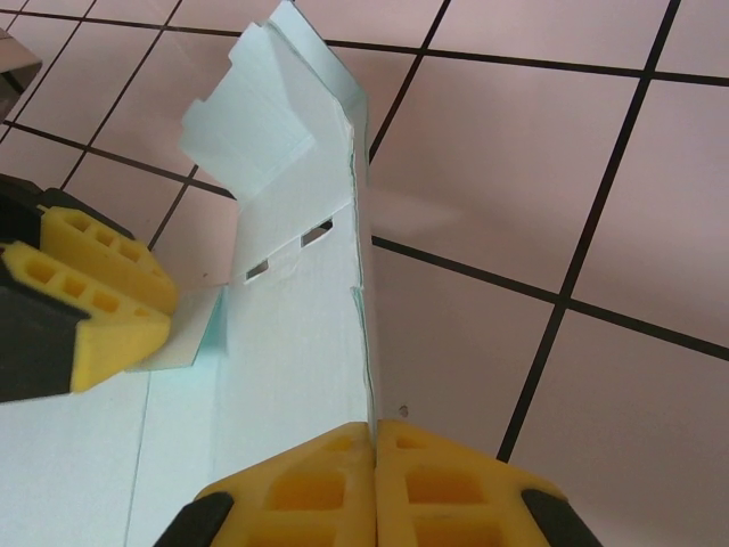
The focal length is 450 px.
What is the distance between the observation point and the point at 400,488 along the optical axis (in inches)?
2.54

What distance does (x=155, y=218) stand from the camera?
24.7cm

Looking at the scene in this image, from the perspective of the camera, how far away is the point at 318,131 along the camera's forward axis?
0.180 meters

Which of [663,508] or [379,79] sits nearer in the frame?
[663,508]

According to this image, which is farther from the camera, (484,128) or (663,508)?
(484,128)

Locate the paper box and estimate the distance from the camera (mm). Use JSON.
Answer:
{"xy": [296, 343], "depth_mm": 165}

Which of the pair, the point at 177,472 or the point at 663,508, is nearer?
the point at 663,508

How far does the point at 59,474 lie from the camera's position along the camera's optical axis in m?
0.213

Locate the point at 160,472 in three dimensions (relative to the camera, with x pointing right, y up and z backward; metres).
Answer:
(-0.088, -0.084, -0.192)

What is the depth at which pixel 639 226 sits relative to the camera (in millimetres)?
159

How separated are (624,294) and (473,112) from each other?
100 millimetres

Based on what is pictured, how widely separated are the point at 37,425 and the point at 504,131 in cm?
26.7

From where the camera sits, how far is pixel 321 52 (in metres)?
0.165

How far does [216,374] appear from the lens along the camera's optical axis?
0.195m

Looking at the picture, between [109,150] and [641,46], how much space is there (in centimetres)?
29.2

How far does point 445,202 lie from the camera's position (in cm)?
18.9

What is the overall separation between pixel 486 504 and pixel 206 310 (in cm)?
16.6

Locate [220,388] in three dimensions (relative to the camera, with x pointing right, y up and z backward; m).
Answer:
(-0.061, -0.047, -0.191)
